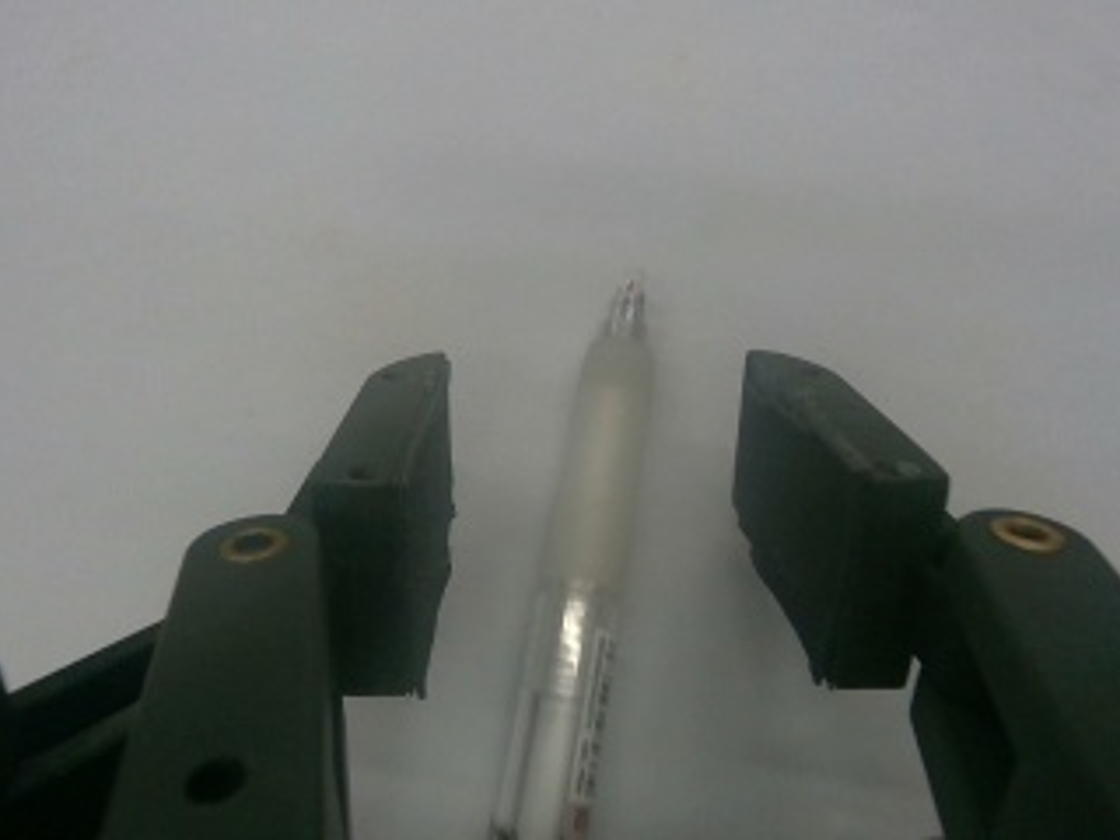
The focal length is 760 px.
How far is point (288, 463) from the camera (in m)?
0.13
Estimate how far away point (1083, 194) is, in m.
0.14
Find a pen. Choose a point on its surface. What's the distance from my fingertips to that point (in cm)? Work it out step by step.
Where the fingertips would meet: pixel (601, 464), depth ≈ 11.2 cm
Pen: pixel (544, 799), depth ≈ 9.2 cm
Forward = object depth − fingertip depth = 9.2 − 11.2 = -2.0 cm
Right of the fingertips ≈ -0.8 cm
Down from the fingertips ≈ 3.9 cm
Total distance = √(forward² + right² + down²) = √((-2.0)² + (-0.8)² + 3.9²) = 4.5 cm
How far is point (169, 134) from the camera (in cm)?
16.6
